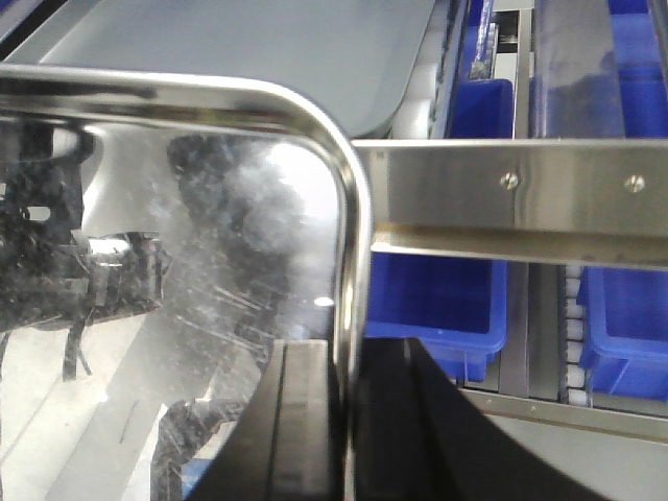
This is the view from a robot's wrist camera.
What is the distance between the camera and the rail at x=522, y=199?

I'd estimate 275 millimeters.

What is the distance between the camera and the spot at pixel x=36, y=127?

I'd estimate 191 millimeters.

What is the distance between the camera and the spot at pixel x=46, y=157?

I'd estimate 188 millimeters.

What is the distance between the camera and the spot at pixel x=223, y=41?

I'd estimate 394 millimeters.

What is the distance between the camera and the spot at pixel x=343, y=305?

I'd estimate 120 millimeters.

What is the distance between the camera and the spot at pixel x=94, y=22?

I'd estimate 447 millimeters.

